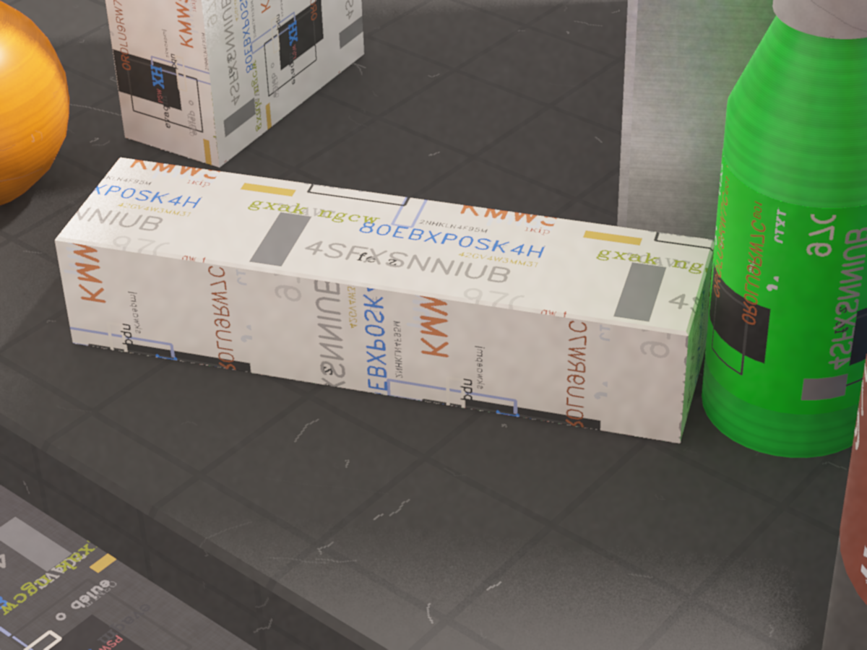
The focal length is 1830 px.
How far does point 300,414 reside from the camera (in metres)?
0.50

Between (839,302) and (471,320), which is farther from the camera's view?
(471,320)

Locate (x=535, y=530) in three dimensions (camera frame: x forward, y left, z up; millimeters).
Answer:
(466, -26, -52)

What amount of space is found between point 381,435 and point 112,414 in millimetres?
75

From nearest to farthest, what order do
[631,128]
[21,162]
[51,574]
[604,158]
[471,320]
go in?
1. [471,320]
2. [631,128]
3. [21,162]
4. [604,158]
5. [51,574]

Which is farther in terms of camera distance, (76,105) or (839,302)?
(76,105)

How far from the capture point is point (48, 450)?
0.50m

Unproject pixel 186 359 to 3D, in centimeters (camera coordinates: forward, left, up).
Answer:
(52.3, 7.1, -1.0)

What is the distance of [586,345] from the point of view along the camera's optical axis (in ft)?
1.57

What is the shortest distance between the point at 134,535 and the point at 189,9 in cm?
17.9

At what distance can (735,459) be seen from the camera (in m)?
0.49

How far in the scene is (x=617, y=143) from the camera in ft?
2.02

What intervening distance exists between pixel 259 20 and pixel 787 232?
226 mm

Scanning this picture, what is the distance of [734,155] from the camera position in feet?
1.47

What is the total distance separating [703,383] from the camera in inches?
19.82

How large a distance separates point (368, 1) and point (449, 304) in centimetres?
25.1

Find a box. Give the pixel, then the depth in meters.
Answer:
(392,295), 0.488 meters

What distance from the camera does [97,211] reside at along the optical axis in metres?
0.52
